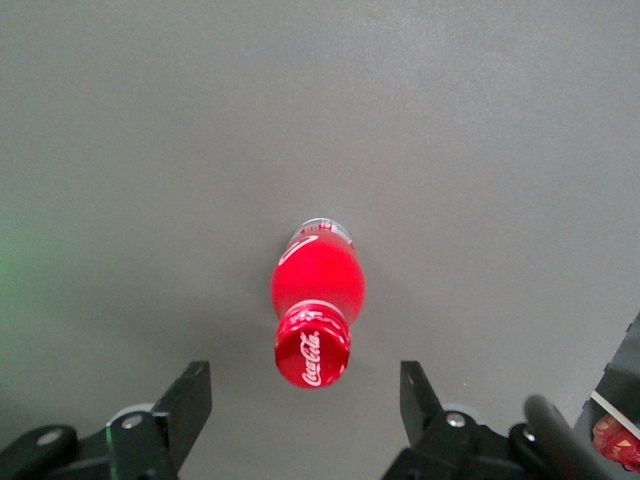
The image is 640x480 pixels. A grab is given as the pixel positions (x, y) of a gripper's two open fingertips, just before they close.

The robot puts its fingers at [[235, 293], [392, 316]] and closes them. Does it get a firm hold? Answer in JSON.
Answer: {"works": true}

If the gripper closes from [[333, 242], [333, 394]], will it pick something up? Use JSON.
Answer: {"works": true}

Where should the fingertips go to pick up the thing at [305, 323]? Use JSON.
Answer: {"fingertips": [[255, 321], [369, 323]]}

